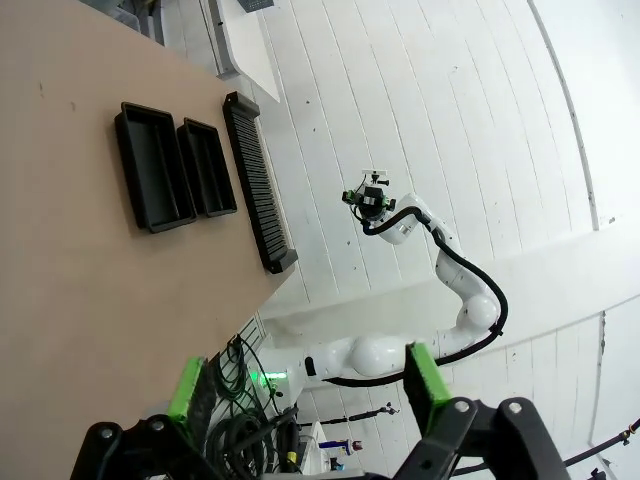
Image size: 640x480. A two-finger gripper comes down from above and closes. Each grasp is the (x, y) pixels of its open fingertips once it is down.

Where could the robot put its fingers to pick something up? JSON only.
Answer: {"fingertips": [[124, 99], [138, 132]]}

